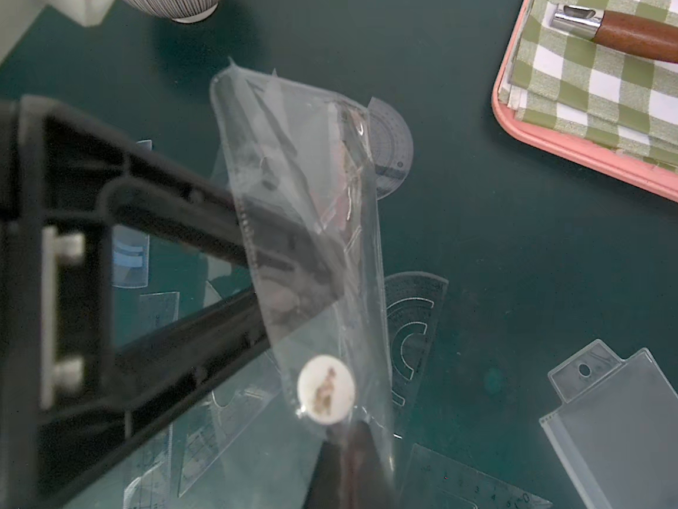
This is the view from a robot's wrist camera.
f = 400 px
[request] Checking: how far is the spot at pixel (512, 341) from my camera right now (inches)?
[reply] 10.5 in
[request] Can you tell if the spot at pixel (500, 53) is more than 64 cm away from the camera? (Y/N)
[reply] N
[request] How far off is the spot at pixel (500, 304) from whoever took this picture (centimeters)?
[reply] 27.3 cm
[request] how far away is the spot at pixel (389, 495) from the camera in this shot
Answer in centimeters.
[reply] 7.5 cm
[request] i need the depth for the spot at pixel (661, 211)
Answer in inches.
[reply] 11.5 in
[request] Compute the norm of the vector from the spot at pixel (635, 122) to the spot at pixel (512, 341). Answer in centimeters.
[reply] 19.2 cm
